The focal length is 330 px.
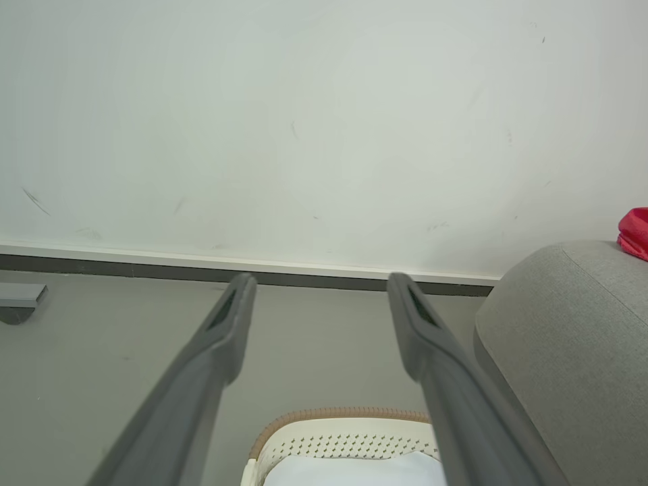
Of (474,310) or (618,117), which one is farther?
(474,310)

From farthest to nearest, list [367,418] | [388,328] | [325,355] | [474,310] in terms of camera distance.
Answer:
1. [474,310]
2. [388,328]
3. [325,355]
4. [367,418]

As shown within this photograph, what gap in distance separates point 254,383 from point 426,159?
55.2cm

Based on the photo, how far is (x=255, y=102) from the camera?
1.885 ft

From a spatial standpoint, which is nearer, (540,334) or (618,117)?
(540,334)

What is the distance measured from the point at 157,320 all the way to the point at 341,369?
0.39 m

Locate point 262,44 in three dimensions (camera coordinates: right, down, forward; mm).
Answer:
(-98, -315, 528)

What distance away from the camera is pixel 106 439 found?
1.489 feet

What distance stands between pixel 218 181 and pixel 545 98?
656 mm

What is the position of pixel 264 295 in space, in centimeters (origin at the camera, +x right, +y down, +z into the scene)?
(-14.0, 12.6, 77.7)

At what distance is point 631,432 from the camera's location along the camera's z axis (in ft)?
1.24

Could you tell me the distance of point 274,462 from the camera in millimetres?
409

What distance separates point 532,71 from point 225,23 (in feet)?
1.78

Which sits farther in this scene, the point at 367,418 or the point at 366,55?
the point at 366,55

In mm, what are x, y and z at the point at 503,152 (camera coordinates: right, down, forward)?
(377, -189, 704)

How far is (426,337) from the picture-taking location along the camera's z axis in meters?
0.08

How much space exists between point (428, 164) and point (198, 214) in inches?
19.19

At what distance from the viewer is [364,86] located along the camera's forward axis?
587mm

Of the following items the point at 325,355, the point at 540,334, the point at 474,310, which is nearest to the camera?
the point at 540,334

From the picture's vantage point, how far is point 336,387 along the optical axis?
616mm

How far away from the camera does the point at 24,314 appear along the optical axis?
1.880 ft

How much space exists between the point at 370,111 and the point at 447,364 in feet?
2.00

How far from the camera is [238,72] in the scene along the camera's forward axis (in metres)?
0.55
